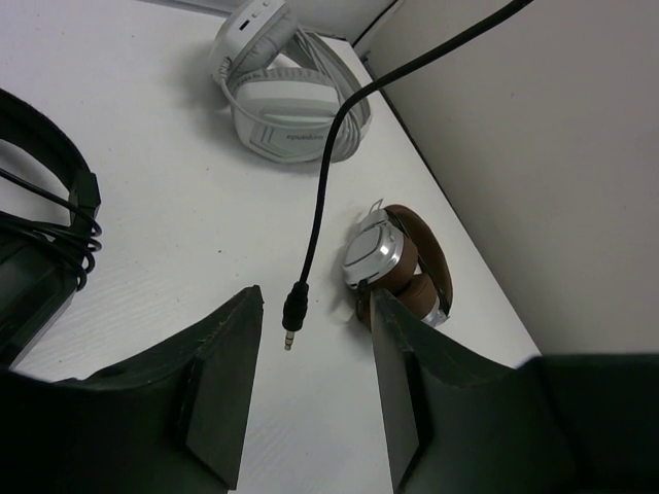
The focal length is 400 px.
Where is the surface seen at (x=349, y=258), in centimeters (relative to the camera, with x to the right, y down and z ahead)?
(1.6, 1.1, 40.5)

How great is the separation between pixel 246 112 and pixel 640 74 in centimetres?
60.7

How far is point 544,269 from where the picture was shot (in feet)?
2.44

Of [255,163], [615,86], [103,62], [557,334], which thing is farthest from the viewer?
[557,334]

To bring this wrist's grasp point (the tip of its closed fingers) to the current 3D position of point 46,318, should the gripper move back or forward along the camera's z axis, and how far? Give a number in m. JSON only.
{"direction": "forward", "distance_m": 0.044}

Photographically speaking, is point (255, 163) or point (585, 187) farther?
point (585, 187)

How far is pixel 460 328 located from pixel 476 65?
1.636 ft

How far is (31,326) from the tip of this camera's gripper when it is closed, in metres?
0.14

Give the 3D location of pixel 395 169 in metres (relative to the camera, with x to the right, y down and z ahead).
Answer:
(0.094, -0.118, 0.608)

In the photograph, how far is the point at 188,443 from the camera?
0.244 feet

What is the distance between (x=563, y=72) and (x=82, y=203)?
0.73 metres

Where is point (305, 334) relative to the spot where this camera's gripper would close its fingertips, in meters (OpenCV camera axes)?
(-0.018, 0.059, 0.207)

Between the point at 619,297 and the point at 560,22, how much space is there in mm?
467

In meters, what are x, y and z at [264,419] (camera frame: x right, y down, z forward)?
(-0.051, 0.127, 0.297)

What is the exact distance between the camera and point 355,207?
495mm

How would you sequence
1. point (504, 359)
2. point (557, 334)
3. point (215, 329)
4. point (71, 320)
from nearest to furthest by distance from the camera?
point (215, 329), point (71, 320), point (504, 359), point (557, 334)

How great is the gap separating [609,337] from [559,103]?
41.4 cm

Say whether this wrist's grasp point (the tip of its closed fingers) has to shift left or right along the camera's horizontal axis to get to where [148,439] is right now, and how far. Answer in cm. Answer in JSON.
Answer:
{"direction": "left", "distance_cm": 2.1}

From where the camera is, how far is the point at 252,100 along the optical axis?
0.35 metres

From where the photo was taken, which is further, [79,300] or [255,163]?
[255,163]

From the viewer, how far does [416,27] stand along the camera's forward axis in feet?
2.59

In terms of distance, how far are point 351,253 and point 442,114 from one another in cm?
51.4

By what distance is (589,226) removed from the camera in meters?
0.68

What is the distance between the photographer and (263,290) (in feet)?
1.14

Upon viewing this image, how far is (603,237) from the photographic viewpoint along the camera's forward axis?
674 mm

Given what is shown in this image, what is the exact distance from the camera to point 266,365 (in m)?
0.32

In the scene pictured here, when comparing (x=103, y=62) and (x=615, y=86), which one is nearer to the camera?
(x=103, y=62)
